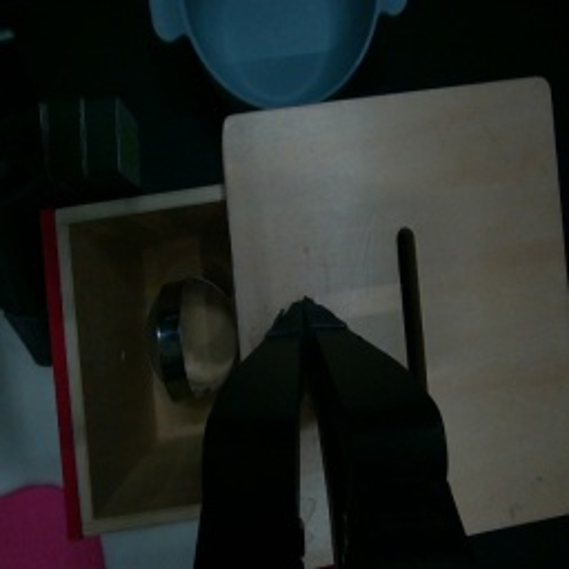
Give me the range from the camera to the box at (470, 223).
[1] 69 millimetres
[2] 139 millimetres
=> 2
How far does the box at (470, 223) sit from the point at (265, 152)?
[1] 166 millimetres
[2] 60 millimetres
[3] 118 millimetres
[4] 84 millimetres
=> 4
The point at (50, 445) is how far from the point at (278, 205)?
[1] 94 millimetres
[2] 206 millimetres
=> 2
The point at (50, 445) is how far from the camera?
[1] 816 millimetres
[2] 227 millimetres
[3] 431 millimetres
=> 2
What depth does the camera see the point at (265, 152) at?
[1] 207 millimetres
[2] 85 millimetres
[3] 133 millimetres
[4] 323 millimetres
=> 3
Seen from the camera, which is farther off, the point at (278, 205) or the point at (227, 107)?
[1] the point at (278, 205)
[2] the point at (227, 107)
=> 2
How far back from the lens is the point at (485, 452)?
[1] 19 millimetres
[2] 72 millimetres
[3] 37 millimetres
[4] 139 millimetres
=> 4
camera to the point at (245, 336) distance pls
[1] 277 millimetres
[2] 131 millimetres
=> 2
